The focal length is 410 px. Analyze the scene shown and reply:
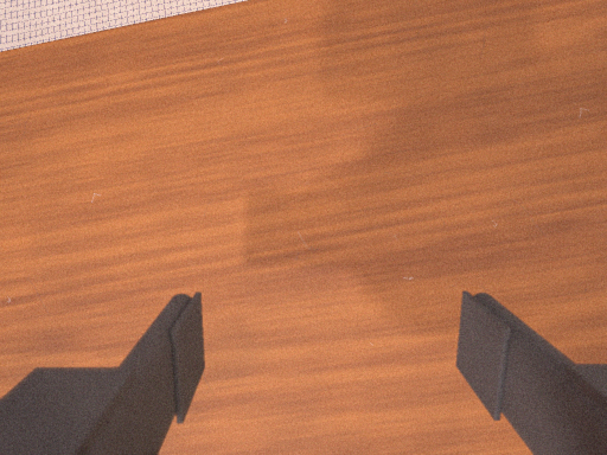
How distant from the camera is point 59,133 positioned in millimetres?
208

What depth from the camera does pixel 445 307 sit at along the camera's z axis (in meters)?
0.179

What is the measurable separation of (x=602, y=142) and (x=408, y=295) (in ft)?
0.362

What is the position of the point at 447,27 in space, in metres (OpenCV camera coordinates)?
(0.069, -0.096, 0.195)

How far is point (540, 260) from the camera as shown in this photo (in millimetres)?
178

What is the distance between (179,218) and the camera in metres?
0.196

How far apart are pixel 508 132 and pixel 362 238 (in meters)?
0.083

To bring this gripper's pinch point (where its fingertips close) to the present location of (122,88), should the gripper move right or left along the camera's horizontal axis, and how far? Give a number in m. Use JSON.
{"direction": "left", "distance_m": 0.100}

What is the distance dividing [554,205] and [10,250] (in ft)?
0.851

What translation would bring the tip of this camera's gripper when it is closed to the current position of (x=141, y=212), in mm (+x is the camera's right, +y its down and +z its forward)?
(-87, -35, 87)

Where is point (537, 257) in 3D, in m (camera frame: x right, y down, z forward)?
(0.102, 0.013, 0.178)

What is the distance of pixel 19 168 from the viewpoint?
20.8 cm

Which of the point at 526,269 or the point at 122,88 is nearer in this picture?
the point at 526,269

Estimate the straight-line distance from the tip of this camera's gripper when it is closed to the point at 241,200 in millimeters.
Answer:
100

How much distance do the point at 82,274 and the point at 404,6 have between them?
20.5 cm

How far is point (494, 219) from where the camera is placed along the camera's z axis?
0.182m

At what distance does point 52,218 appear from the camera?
203 mm

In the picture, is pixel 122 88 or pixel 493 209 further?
pixel 122 88

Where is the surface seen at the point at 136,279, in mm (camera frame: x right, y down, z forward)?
(-80, 25, 194)

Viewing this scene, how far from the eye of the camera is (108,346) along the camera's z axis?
0.191 meters

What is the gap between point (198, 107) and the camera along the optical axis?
20.3 centimetres

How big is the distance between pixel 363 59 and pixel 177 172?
0.106 meters

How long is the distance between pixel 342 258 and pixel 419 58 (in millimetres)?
103
